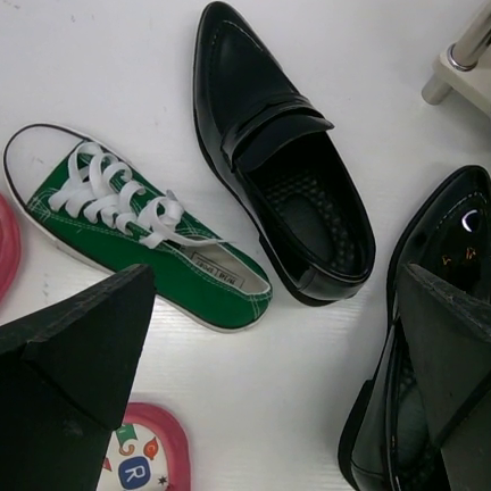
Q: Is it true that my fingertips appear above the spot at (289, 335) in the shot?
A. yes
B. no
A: A.
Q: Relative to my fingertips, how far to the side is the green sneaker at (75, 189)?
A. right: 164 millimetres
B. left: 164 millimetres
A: B.
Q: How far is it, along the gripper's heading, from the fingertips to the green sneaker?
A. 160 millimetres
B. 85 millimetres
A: A.
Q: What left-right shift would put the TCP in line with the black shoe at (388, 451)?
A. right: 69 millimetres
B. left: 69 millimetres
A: A.
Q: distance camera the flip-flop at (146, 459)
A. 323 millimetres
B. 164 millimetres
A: A.
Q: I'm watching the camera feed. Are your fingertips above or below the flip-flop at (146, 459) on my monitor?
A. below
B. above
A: B.
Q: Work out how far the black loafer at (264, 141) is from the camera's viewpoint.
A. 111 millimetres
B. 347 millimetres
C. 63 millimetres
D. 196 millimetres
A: B.
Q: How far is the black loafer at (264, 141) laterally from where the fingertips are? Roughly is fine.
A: Left: 15 millimetres
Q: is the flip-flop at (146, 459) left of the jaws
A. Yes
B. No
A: A.
